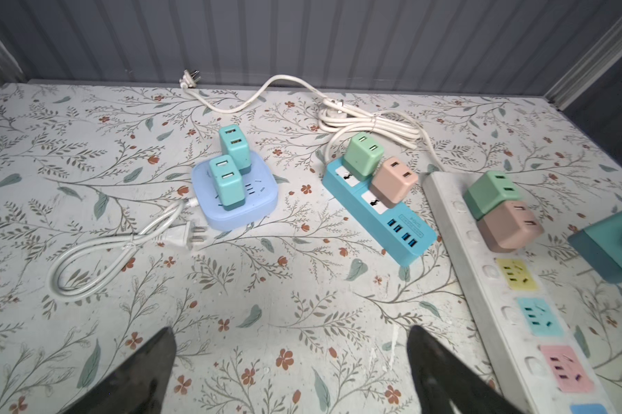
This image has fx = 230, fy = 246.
Input: In a Ken Burns effect going from the blue strip at pixel (389, 221) to the round blue block at pixel (246, 211), does the view drift left or right?
Output: left
Input: With x increasing rightward in the image, would sorting the list [the blue strip at pixel (389, 221), the round blue block at pixel (246, 211)] by descending x leave it unchanged?
Output: yes
